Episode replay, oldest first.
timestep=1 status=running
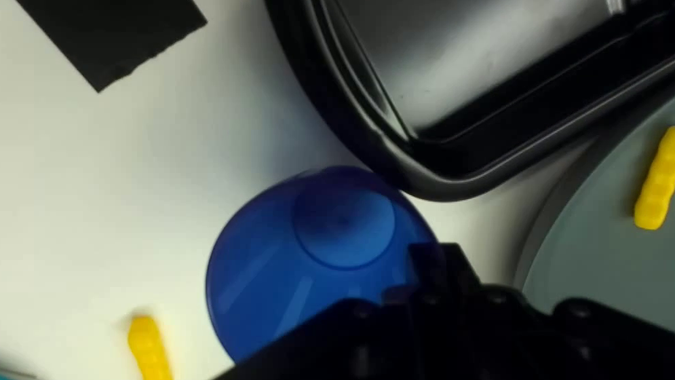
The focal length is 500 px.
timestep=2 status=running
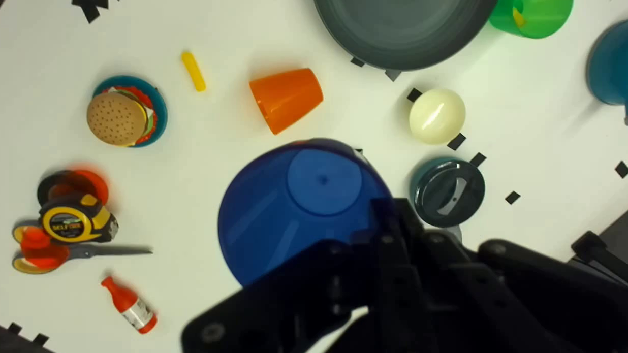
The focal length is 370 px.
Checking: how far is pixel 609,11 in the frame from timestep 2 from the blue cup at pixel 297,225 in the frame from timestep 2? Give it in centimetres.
60.8
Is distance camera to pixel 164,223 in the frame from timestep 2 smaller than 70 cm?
Yes
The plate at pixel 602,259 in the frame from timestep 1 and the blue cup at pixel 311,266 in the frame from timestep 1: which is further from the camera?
plate
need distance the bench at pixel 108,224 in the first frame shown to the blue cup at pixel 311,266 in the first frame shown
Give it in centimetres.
10.0
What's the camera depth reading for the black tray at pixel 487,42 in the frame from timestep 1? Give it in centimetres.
21.1
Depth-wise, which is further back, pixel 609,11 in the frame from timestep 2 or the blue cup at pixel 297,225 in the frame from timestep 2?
pixel 609,11 in the frame from timestep 2
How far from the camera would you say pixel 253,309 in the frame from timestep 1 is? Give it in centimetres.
16.5
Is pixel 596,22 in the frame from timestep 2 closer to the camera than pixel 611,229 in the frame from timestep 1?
No
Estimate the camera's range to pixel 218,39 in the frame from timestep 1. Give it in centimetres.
19.4
